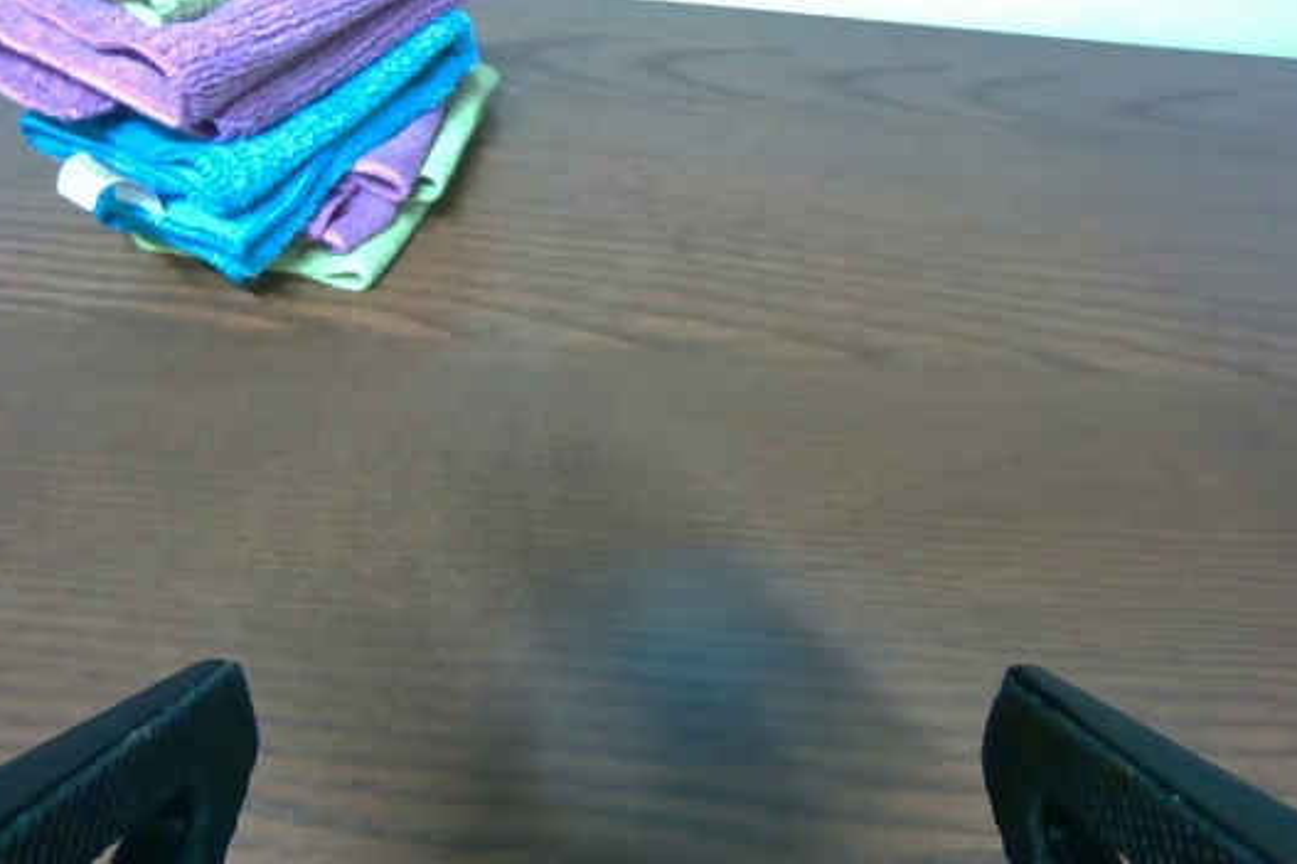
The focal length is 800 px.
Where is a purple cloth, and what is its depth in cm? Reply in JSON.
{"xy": [358, 210], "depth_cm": 31.6}
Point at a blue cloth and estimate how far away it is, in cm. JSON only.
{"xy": [239, 188], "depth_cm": 27.0}
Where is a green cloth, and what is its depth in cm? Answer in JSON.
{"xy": [348, 272], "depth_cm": 31.9}
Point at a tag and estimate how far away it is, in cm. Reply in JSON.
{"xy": [84, 178], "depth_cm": 25.5}
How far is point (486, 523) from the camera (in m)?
0.26
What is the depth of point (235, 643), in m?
0.22
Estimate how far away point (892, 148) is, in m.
0.44
